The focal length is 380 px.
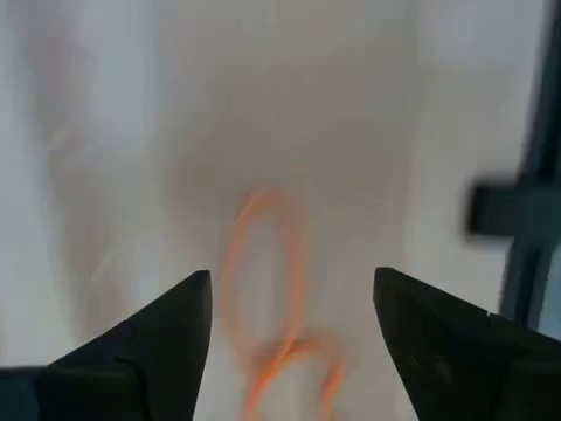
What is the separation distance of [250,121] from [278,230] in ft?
0.149

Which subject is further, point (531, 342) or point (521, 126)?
point (521, 126)

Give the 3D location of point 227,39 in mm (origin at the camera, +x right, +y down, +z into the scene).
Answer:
(-19, -60, 131)

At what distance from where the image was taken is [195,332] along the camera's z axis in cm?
8.5

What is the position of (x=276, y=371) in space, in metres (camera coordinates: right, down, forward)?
(-0.002, 0.075, 0.176)

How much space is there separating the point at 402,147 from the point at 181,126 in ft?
0.278

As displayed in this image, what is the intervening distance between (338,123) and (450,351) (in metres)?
0.093

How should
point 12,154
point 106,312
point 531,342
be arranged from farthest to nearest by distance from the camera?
point 106,312 > point 12,154 > point 531,342

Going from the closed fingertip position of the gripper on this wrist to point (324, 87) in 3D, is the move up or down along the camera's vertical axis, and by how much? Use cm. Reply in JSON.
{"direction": "up", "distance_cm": 6.5}

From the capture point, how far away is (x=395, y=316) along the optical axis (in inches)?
3.71

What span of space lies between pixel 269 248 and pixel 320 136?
50 mm

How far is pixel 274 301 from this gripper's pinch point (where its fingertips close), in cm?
5.9

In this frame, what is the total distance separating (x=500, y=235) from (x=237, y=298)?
111mm

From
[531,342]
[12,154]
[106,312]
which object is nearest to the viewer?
[531,342]

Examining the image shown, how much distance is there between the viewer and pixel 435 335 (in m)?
0.078

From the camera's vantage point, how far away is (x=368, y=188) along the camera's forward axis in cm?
15.4

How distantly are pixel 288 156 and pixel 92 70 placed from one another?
0.077 m

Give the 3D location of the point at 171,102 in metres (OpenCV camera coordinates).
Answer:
(-0.040, -0.039, 0.136)

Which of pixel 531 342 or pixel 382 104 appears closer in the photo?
pixel 531 342

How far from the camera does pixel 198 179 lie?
5.73 inches

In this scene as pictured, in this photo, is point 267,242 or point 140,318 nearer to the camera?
point 140,318

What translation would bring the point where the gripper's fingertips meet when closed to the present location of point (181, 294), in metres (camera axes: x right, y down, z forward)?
(-0.026, -0.001, -0.024)

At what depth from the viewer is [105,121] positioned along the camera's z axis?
135 millimetres

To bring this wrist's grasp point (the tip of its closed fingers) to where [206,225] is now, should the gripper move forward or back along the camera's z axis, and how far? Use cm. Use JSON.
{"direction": "forward", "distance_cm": 4.2}

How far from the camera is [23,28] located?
0.123m

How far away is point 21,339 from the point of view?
159 millimetres

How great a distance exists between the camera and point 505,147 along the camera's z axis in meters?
0.154
